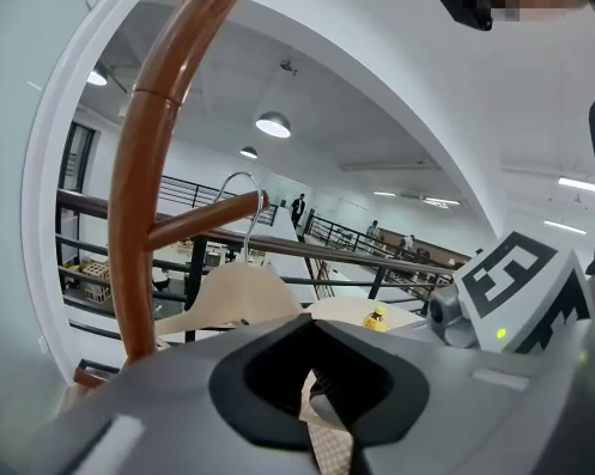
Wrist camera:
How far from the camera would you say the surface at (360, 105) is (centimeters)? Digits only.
292.1

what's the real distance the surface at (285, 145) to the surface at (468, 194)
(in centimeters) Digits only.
581.1

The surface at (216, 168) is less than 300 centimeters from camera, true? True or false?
false

